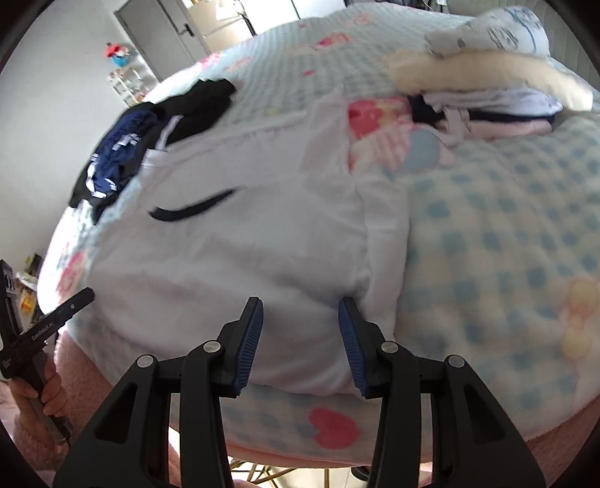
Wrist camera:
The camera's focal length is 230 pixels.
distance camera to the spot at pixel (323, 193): 0.16 meters
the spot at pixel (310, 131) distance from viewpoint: 0.23 meters
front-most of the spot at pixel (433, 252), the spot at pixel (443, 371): The spot at pixel (443, 371)
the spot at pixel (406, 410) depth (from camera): 0.05 meters
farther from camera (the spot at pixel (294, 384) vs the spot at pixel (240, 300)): The spot at pixel (240, 300)
